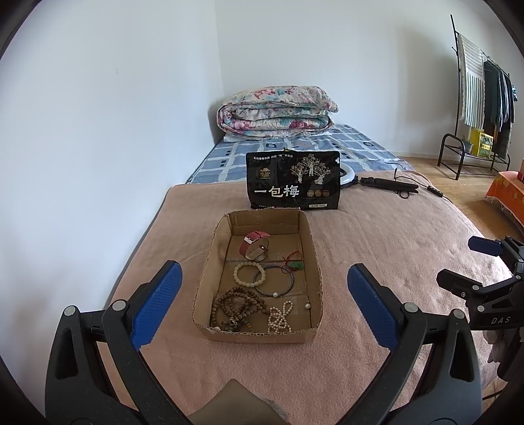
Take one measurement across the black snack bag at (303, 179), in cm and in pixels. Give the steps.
True size ≈ 23.7 cm
Opposite edges: (246, 179), (340, 179)
Apparent size = 340 - 246 = 94 px
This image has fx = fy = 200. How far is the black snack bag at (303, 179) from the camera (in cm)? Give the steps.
Depth = focal length × true size / apparent size = 200 × 23.7 / 94 = 50.4 cm
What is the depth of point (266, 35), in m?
1.196
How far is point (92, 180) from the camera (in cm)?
30.6
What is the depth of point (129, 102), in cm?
40.1
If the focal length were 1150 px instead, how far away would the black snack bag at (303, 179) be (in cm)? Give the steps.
Depth = focal length × true size / apparent size = 1150 × 23.7 / 94 = 289.9 cm
